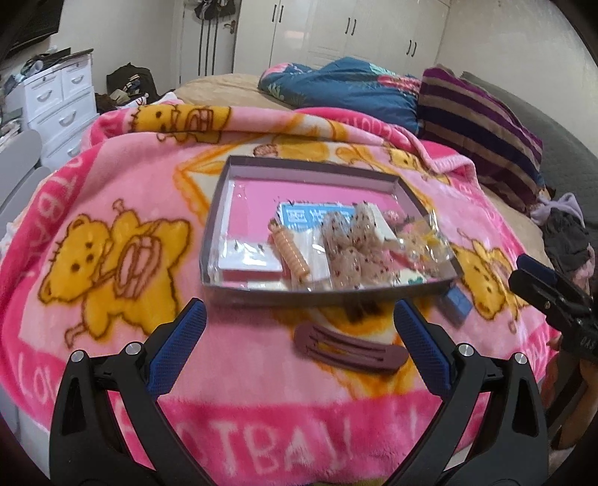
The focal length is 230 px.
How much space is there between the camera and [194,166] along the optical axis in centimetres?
34.9

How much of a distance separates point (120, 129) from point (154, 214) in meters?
0.237

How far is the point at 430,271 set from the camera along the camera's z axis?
11.04 inches

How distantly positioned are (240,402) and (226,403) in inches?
0.47

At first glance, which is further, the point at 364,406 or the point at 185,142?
the point at 185,142

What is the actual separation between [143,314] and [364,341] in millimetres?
209

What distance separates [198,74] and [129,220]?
126.07 inches

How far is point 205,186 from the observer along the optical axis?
317 millimetres

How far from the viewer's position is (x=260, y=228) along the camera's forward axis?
0.913 ft

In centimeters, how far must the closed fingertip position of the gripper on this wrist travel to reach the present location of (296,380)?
9.3

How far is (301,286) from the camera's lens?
219 millimetres

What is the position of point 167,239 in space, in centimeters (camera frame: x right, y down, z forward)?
(-15.6, 0.2, 24.1)

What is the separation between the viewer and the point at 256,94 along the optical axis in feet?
2.789

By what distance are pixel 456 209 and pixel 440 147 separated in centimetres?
26.5

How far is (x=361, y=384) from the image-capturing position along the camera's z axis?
17.2 cm

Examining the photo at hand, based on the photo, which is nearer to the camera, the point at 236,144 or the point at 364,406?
the point at 364,406

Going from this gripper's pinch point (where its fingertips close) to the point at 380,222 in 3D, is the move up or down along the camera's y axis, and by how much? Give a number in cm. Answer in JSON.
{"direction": "up", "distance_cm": 5.4}

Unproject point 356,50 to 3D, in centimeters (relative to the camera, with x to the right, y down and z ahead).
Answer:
(63.6, -208.3, 186.5)

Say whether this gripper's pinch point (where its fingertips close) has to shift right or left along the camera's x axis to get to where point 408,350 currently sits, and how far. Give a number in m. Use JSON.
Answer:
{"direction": "right", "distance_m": 0.050}

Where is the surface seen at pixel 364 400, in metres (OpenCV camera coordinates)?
(0.058, 0.144, 0.161)

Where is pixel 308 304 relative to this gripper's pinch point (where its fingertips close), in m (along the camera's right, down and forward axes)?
(0.010, 0.028, 0.081)

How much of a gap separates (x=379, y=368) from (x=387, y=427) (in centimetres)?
6.1

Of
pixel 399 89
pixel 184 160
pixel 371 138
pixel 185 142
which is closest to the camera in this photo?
pixel 184 160

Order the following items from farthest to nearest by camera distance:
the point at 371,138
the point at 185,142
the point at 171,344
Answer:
the point at 371,138 → the point at 185,142 → the point at 171,344

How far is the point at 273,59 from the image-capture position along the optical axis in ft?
6.298

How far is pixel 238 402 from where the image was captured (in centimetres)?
14.4
